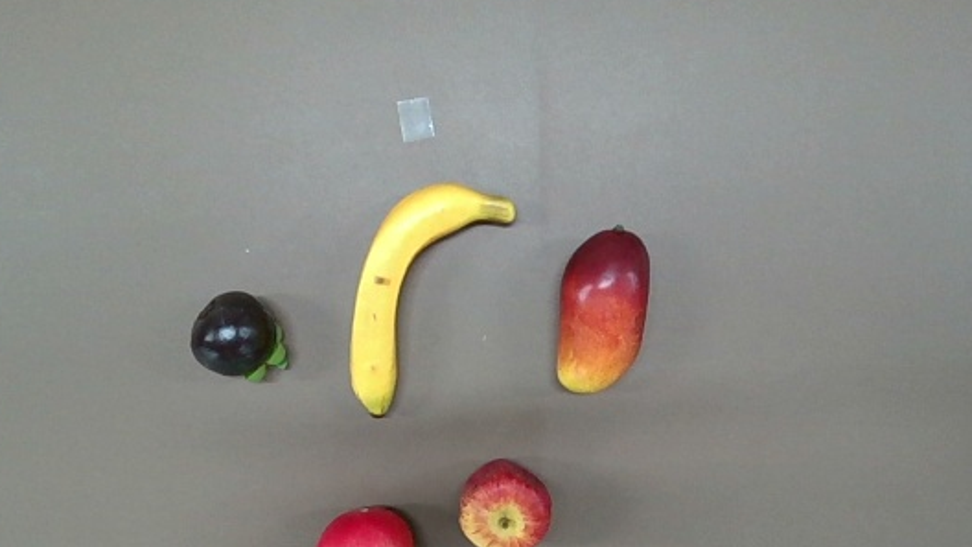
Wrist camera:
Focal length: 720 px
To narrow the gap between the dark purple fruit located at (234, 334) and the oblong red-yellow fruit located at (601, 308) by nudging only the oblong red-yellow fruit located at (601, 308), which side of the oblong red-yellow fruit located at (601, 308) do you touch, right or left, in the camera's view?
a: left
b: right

b

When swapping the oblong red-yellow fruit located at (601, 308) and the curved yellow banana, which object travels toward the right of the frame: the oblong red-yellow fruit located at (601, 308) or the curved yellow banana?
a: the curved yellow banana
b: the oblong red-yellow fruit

a

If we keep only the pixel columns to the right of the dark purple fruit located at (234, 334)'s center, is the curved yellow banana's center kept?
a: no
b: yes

b

